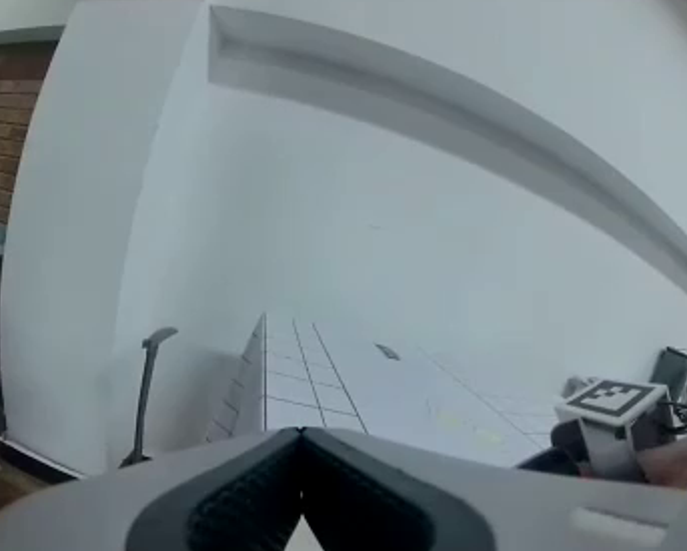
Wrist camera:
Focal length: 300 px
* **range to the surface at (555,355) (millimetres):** 966
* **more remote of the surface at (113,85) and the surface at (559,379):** surface at (559,379)
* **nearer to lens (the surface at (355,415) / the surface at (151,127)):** surface at (355,415)
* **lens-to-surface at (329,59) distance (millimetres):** 715
